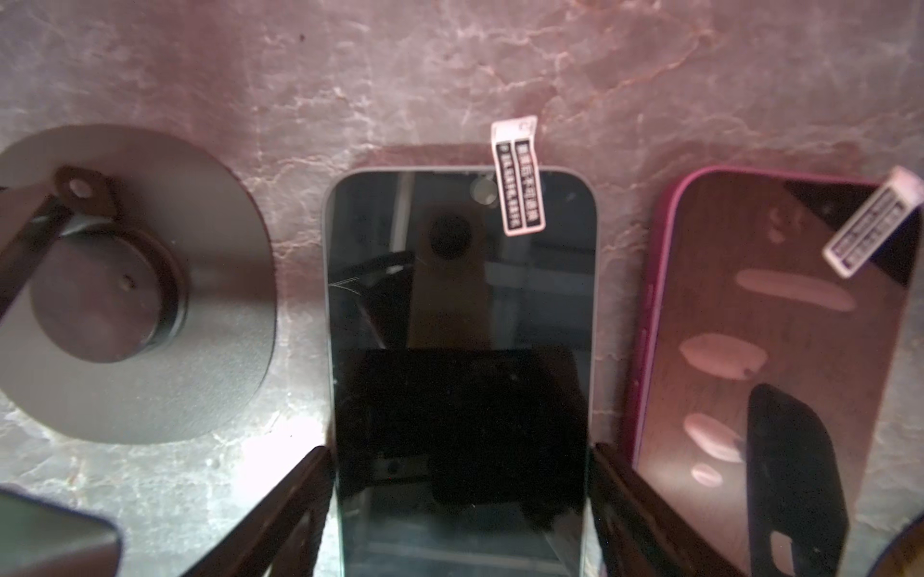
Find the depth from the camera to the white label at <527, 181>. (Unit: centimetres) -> It's roughly 8.2 cm from the lens.
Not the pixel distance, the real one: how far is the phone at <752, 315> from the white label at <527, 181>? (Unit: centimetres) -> Around 7.1 cm, point to point.
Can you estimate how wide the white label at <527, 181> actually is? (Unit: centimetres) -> Probably around 1.1 cm.
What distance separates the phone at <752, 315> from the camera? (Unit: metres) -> I'd say 0.088 m.
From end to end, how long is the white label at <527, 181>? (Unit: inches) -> Best guess, 1.2 in.
